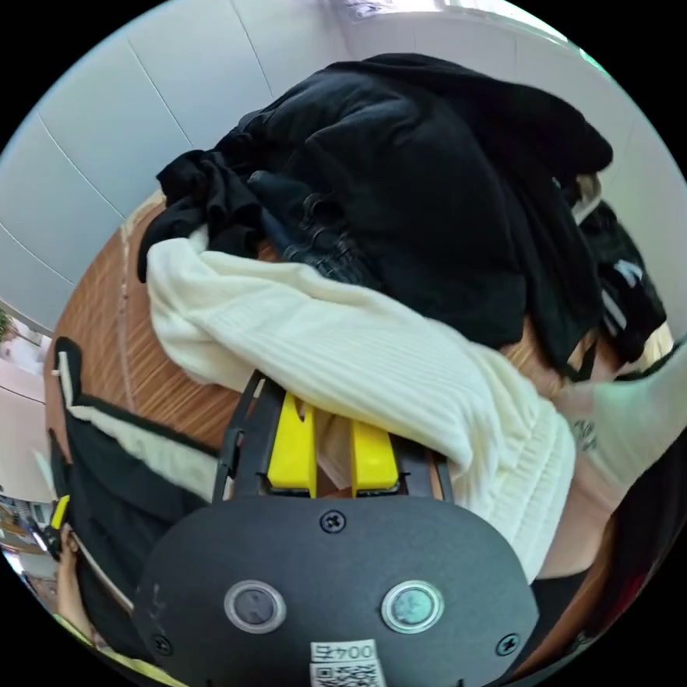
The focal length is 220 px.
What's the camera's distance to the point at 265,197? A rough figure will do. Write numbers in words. twenty-five centimetres
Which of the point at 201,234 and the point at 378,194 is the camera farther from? the point at 201,234
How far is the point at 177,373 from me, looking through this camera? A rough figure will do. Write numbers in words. twenty-one centimetres
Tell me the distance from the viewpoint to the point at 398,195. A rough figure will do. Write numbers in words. eighteen centimetres
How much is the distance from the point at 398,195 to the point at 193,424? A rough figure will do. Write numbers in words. thirty-one centimetres
